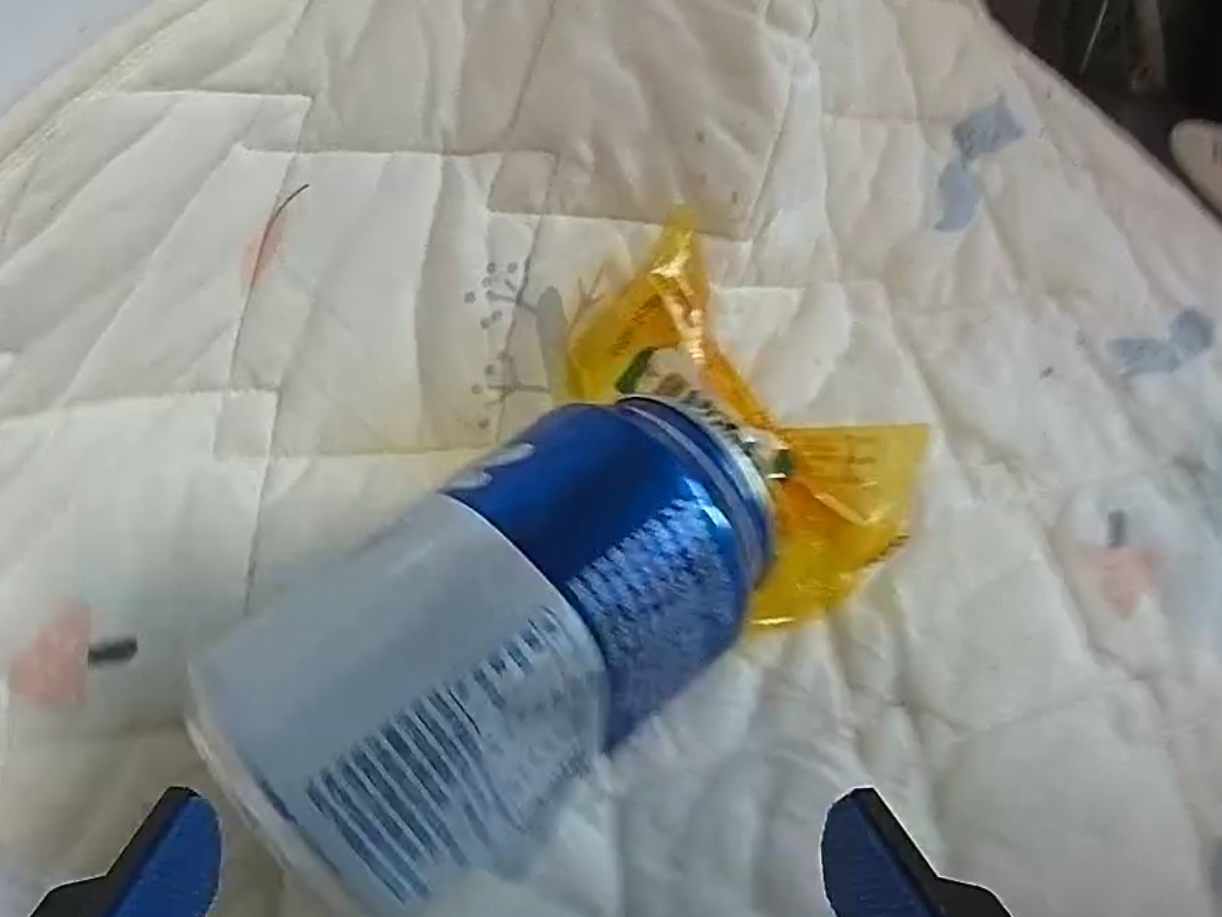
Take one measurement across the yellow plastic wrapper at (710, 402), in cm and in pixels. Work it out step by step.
True size: about 9.4 cm
Endpoints: (599, 298), (877, 560)
Size in pixels = sqrt((877 - 599)^2 + (560 - 298)^2) = 382 px
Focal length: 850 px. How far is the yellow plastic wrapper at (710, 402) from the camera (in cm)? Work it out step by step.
Depth = focal length * true size / size in pixels = 850 * 9.4 / 382 = 20.9 cm
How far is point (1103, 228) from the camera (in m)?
0.27
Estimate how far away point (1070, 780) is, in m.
0.17
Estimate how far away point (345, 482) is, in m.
0.21
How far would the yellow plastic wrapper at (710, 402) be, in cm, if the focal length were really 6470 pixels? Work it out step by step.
Depth = focal length * true size / size in pixels = 6470 * 9.4 / 382 = 159.2 cm
